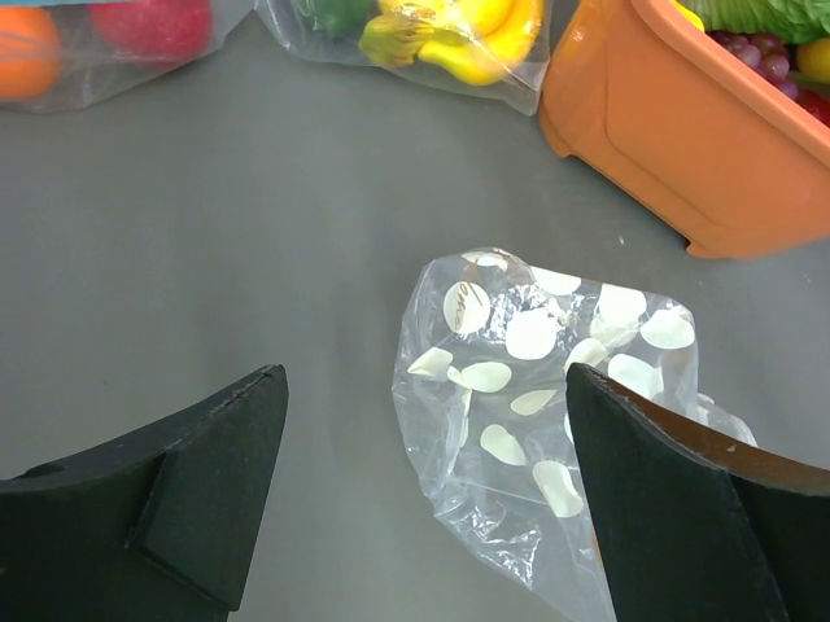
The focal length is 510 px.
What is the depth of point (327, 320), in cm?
36.1
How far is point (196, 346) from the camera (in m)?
0.342
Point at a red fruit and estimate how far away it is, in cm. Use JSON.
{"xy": [165, 33], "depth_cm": 33.4}
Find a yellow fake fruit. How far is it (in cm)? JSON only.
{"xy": [480, 64], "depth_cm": 37.3}
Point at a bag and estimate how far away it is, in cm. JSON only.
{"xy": [494, 331], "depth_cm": 26.9}
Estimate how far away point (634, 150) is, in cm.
35.1
